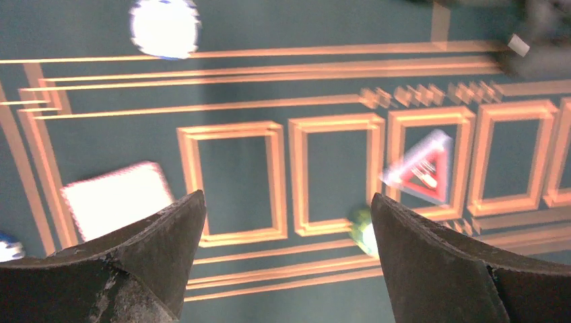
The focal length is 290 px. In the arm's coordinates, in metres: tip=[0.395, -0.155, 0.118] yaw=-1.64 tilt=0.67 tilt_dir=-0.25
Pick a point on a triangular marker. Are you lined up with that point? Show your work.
Triangular marker: at (417, 175)
Going straight down, the gripper lands at: (271, 155)
Error right in the image: about 0.136 m
Error up in the image: about -0.019 m
Image right, in the arm's axes = (cos(yaw), sin(yaw)) = (cos(-1.64), sin(-1.64)) = (-0.069, -0.998)
Image up, in the arm's axes = (-sin(yaw), cos(yaw)) = (0.998, -0.069)
Move = error right * image right + error up * image up = 0.136 * (-0.069, -0.998) + (-0.019) * (0.998, -0.069) = (-0.028, -0.134) m
Goal = tip + move = (0.395, -0.155) + (-0.028, -0.134) = (0.367, -0.289) m
Length of the move = sqrt((-0.028)^2 + (-0.134)^2) = 0.137 m
Lined up (within 0.02 m)? 0.137 >= 0.02, so no
